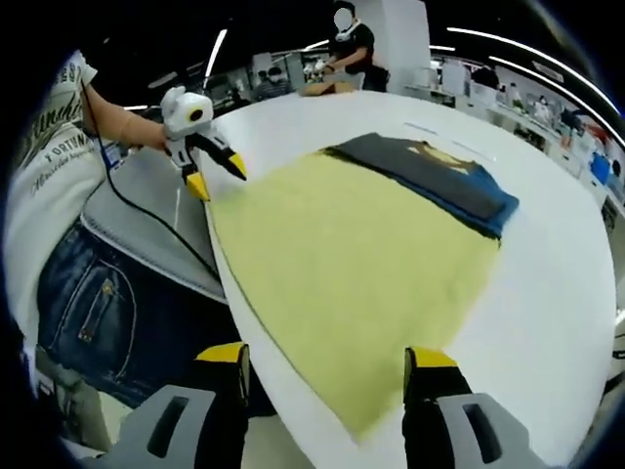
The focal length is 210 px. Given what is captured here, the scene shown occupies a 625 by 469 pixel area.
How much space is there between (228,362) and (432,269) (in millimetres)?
166

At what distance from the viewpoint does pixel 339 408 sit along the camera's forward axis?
11.0 cm

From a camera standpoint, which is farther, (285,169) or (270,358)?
(285,169)

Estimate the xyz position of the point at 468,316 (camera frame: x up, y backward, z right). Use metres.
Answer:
(-0.052, -0.129, 0.115)

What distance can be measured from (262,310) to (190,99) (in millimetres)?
308

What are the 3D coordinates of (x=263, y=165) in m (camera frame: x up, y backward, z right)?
(0.161, -0.359, -0.112)

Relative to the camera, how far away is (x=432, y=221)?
202 mm

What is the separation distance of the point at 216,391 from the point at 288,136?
55.1cm

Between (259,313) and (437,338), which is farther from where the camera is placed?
(259,313)

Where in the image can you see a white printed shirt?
(44,147)

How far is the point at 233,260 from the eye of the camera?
213 mm

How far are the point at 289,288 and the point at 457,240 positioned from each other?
6.74 inches

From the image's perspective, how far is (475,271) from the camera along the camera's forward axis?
0.152m

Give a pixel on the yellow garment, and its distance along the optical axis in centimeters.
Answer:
(352, 264), 18.2 centimeters

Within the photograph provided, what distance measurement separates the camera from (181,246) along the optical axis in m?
0.200

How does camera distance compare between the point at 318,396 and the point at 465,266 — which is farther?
the point at 465,266

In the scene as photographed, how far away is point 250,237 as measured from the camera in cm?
23.1

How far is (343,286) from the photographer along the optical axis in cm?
17.0

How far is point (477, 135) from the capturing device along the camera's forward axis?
0.443m
